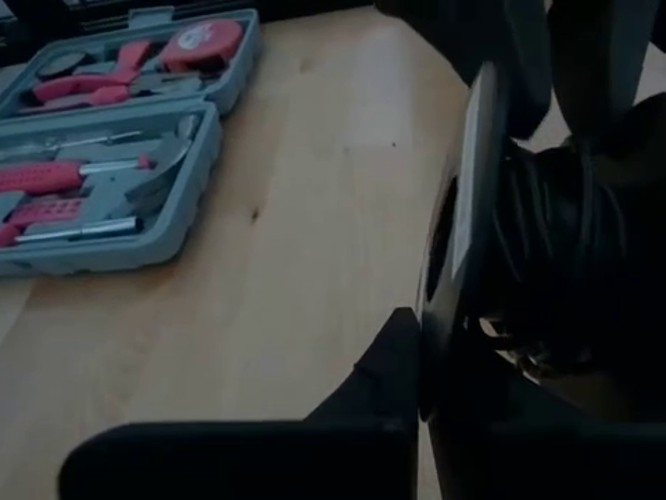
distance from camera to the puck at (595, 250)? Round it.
Approximately 3 in.
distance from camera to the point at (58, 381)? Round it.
Approximately 9 in.
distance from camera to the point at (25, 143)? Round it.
Approximately 13 in.
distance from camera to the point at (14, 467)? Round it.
Approximately 8 in.
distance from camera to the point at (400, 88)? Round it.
Approximately 12 in.
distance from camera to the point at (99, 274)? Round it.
Approximately 10 in.
